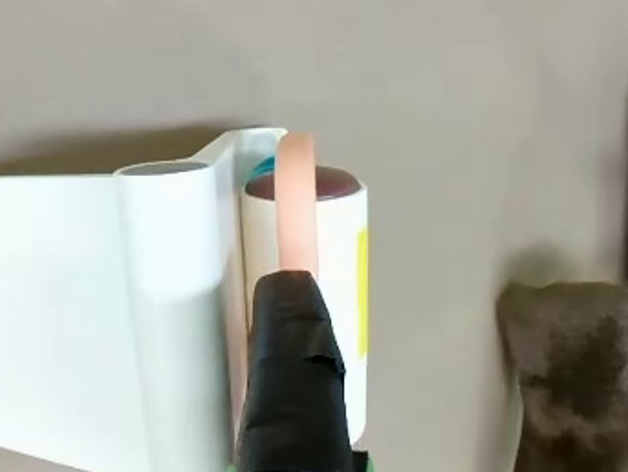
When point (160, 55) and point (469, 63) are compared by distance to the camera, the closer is point (160, 55).
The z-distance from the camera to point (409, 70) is 0.312 m.
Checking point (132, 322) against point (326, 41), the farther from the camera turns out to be point (326, 41).
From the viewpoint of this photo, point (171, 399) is 0.168 m away.
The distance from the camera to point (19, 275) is 0.196 m.
